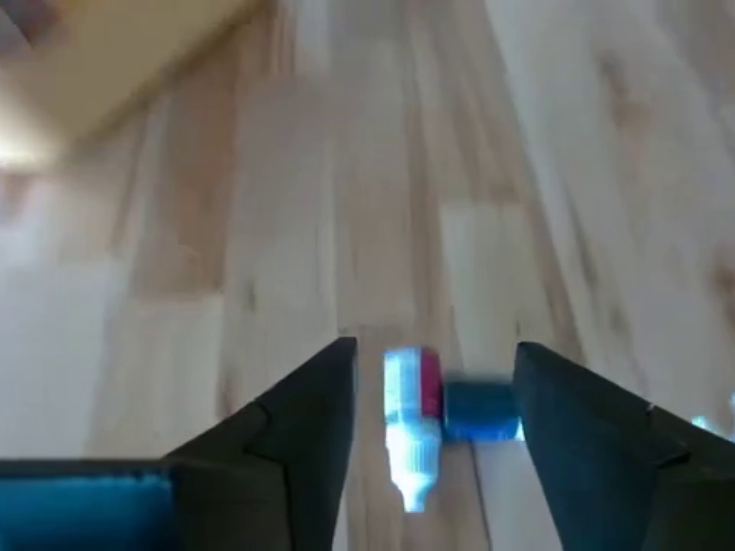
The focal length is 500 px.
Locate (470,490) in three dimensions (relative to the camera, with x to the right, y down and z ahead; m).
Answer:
(0.033, 0.069, 0.156)

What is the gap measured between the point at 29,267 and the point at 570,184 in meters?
0.229

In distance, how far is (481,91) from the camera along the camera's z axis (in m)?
0.241

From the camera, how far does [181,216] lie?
218 mm

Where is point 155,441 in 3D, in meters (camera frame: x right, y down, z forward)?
(-0.072, 0.057, 0.173)

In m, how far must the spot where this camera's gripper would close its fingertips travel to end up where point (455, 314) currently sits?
0.079

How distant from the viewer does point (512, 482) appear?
0.511 ft

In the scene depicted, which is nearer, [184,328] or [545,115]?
[184,328]

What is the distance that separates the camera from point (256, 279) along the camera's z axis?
0.200m

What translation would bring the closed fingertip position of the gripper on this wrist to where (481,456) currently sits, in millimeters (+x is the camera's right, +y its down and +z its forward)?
(20, 40, 52)

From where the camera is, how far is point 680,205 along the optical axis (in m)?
0.200

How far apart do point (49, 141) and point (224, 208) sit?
8.0cm

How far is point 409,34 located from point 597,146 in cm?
11.7

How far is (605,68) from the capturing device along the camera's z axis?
0.794 ft

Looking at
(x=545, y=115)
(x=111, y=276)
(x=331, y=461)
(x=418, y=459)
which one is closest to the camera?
(x=331, y=461)

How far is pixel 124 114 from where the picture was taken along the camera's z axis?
0.250 m

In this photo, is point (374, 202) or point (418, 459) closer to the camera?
point (418, 459)

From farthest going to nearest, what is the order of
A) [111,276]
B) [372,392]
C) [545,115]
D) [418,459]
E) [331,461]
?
[545,115] > [111,276] > [372,392] > [418,459] > [331,461]

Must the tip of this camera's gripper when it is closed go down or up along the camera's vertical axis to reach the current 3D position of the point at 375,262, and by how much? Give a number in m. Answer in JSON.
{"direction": "up", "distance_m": 0.025}

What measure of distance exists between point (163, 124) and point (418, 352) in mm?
171

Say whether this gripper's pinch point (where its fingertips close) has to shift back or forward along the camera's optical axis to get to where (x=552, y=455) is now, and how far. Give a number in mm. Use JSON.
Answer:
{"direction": "back", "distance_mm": 24}

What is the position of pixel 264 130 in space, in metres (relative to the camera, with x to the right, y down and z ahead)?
(-0.048, -0.068, 0.238)

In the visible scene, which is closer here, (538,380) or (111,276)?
(538,380)

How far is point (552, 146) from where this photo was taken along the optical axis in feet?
0.724

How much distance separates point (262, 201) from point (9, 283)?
4.14 inches

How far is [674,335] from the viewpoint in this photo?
6.84 inches

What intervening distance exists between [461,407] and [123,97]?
8.35 inches
